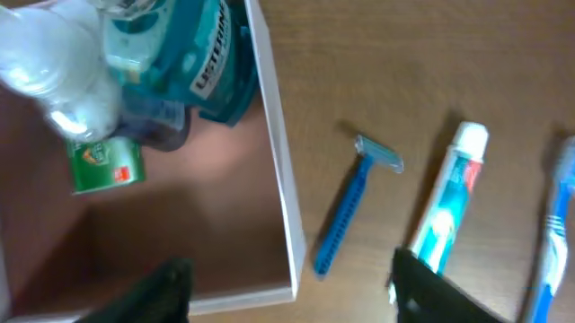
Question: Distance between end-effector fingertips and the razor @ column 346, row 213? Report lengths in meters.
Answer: ~0.148 meters

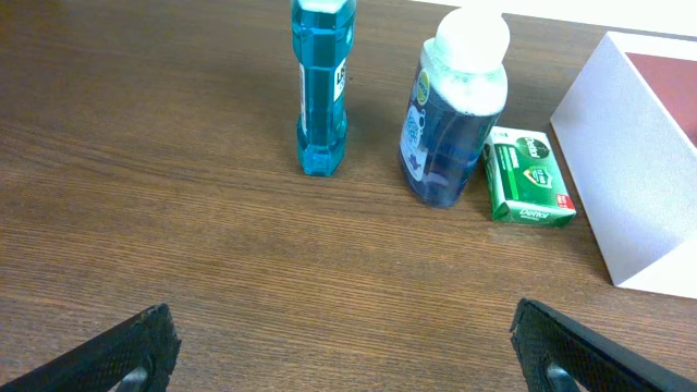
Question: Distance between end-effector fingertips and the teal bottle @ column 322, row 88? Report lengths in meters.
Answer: ~0.171 meters

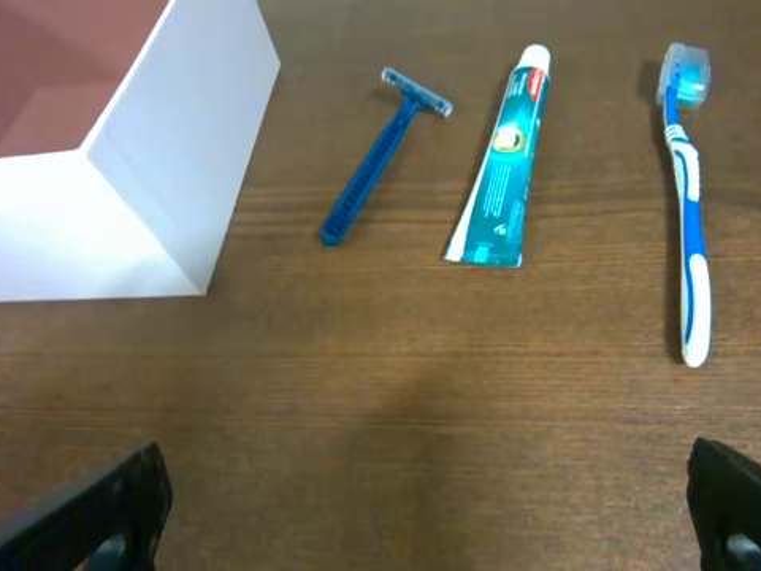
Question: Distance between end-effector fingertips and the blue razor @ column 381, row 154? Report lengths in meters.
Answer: ~0.214 meters

